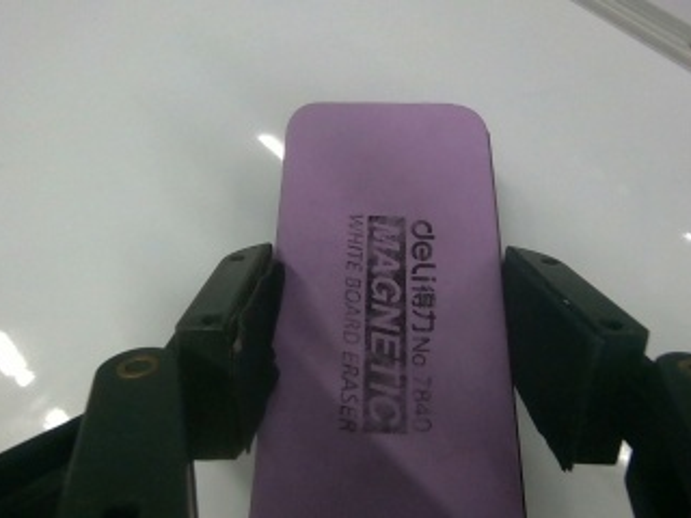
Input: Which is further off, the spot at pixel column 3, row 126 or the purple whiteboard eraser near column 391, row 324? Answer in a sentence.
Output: Of the pair the spot at pixel column 3, row 126 and the purple whiteboard eraser near column 391, row 324, the one farther out is the spot at pixel column 3, row 126.
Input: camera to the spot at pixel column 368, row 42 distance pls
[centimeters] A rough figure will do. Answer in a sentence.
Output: The estimated depth of the spot at pixel column 368, row 42 from the camera is 16 centimeters.
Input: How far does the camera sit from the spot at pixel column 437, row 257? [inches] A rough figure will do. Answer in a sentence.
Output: The depth of the spot at pixel column 437, row 257 is 4 inches.
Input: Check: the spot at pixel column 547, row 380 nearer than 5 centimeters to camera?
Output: no
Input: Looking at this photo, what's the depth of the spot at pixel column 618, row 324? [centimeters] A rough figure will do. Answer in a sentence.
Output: Looking through the camera, the spot at pixel column 618, row 324 is about 7 centimeters away.
